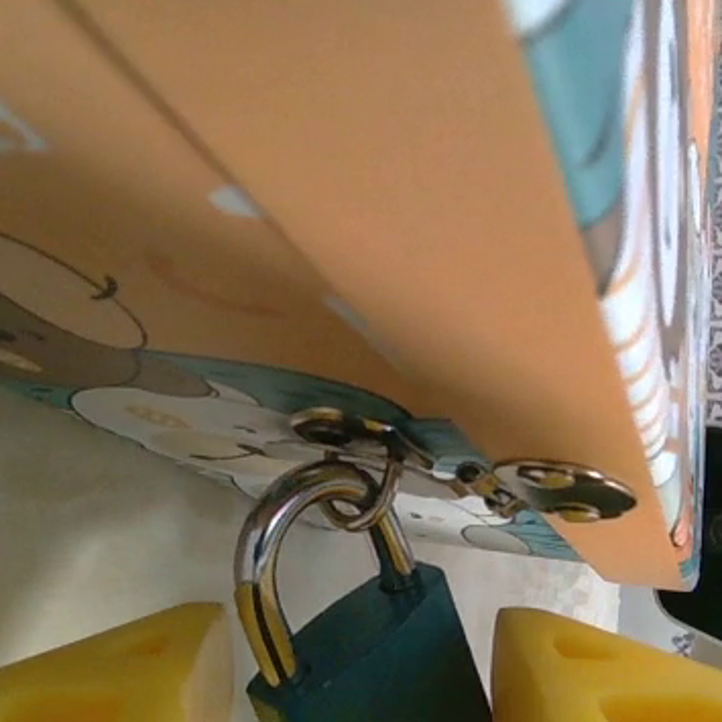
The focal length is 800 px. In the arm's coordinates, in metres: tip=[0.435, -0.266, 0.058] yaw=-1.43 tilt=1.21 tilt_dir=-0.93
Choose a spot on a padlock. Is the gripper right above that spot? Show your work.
Padlock: at (371, 704)
Where the gripper would land: (361, 646)
Gap right in the image ≈ -0.007 m
Gap up in the image ≈ -0.004 m
Image right, in the arm's axes = (cos(yaw), sin(yaw)) = (cos(-1.43), sin(-1.43)) = (0.140, -0.990)
Image up, in the arm's axes = (-sin(yaw), cos(yaw)) = (0.990, 0.140)
Move = gap right * image right + gap up * image up = -0.007 * (0.140, -0.990) + (-0.004) * (0.990, 0.140) = (-0.005, 0.006) m
Target = tip + move = (0.435, -0.266) + (-0.005, 0.006) = (0.430, -0.260) m
Distance to move = sqrt((-0.005)^2 + 0.006^2) = 0.008 m
Lined up (within 0.02 m)? 0.008 < 0.02, so yes
